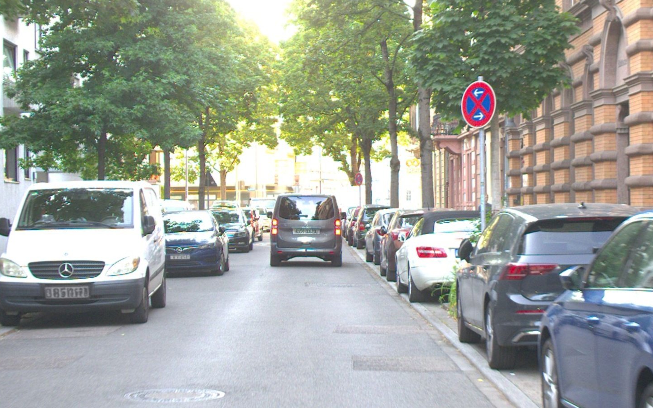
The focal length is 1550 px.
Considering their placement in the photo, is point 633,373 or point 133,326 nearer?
point 633,373

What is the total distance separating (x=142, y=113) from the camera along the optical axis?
34.0 metres

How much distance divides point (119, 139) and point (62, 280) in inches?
690

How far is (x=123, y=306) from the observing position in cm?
1924

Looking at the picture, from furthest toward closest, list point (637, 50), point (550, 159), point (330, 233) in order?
point (550, 159)
point (330, 233)
point (637, 50)

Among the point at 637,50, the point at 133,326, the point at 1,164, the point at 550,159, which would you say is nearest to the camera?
the point at 133,326

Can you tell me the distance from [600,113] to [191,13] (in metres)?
9.61

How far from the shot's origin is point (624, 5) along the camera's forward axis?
30.6 metres

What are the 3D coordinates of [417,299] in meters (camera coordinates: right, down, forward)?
(1.47, 1.53, 24.99)

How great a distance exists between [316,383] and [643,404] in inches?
217

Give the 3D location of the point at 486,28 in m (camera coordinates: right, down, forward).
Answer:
(2.15, -2.33, 20.72)

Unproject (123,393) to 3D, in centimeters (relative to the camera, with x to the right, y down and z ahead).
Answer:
(-160, 149, 1219)

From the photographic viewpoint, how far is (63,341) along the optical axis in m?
17.3

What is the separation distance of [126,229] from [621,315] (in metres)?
12.4

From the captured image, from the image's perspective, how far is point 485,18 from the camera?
20615 mm

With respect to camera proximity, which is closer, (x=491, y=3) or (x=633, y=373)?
(x=633, y=373)

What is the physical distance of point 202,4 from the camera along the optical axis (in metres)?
35.8

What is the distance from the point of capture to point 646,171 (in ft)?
95.7

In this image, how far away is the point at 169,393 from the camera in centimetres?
1225

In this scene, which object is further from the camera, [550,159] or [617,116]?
[550,159]

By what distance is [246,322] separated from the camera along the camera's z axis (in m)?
19.5

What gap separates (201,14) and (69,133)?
13.7 feet

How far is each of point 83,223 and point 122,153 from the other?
1788cm
